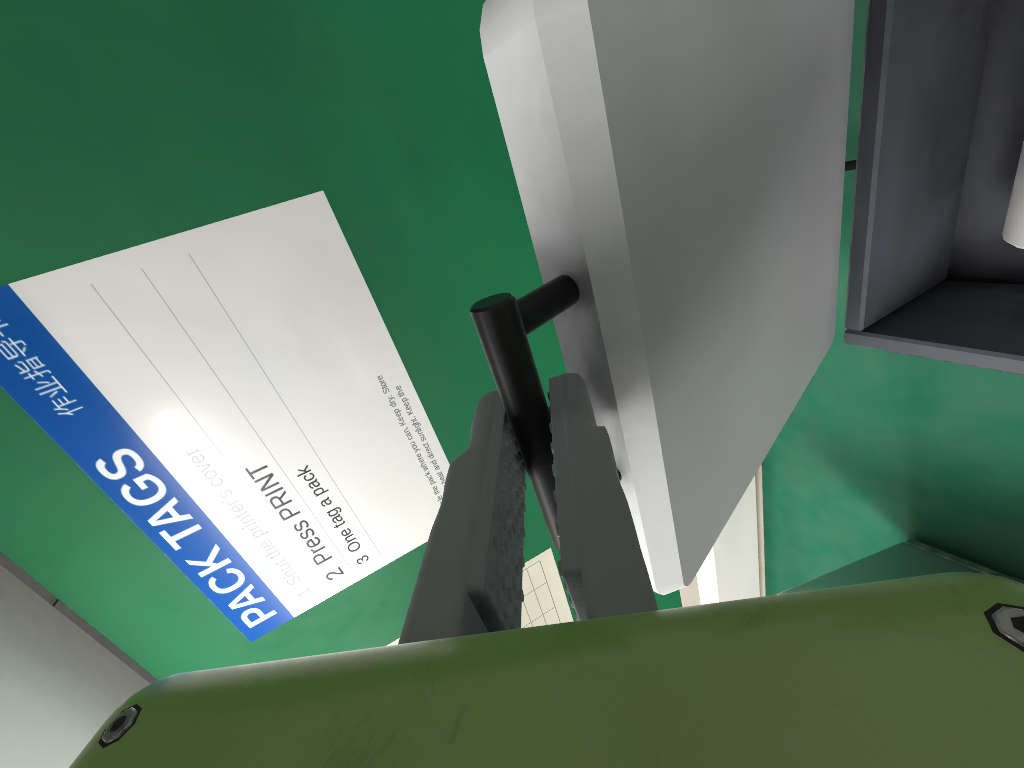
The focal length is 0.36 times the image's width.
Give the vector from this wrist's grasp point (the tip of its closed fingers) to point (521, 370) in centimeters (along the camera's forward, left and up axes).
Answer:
(-4.4, 0.7, 0.5)

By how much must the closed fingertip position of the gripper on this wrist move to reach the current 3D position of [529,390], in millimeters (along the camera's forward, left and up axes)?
(-41, 4, -1)

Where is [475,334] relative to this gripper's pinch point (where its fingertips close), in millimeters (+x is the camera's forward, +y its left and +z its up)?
(192, 40, 43)

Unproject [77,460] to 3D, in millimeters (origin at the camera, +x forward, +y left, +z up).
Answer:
(252, 276, -49)

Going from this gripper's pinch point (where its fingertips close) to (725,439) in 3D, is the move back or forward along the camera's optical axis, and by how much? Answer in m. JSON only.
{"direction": "forward", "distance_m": 0.028}

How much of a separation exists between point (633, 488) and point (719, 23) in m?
0.150

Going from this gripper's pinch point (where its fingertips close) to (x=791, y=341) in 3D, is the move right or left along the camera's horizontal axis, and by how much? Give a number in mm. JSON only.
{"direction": "right", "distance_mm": 147}

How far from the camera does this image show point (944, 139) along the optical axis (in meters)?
0.261

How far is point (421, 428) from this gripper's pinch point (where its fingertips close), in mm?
218

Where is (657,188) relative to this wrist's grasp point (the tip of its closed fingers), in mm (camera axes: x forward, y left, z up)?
(-35, -32, 56)

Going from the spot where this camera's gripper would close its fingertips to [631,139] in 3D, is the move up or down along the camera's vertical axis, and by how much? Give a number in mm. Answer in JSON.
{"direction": "up", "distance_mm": 63}

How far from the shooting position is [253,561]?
12.46 inches

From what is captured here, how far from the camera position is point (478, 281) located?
32.5 cm

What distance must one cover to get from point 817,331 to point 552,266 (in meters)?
0.234

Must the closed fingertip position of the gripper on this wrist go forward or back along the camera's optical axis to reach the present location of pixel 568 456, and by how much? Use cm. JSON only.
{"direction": "back", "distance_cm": 5.8}

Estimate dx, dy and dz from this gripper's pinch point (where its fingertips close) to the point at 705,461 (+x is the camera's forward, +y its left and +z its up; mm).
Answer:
(16, -70, -30)

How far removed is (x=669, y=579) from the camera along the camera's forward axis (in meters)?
0.164

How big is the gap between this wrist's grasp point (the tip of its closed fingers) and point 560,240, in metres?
0.054

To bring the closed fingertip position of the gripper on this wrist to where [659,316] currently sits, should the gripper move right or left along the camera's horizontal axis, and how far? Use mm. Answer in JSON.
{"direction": "right", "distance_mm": 36}

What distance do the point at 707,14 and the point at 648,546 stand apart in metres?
0.176
